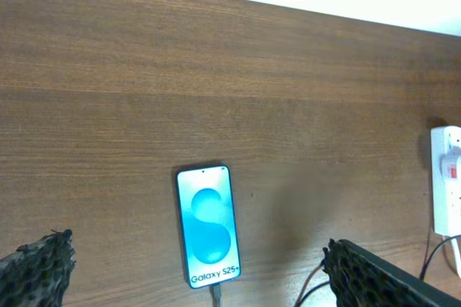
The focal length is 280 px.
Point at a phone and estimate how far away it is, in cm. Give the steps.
Pixel: (205, 191)
Endpoints: (202, 168), (215, 283)
Size in pixels = sqrt((215 - 202)^2 + (283 - 168)^2) = 116 px
Actual size ≈ 15.7 cm
Depth = focal length * actual size / size in pixels = 280 * 15.7 / 116 = 37.9 cm
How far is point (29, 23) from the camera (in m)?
0.320
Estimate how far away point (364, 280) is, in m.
0.079
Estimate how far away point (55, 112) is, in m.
0.326
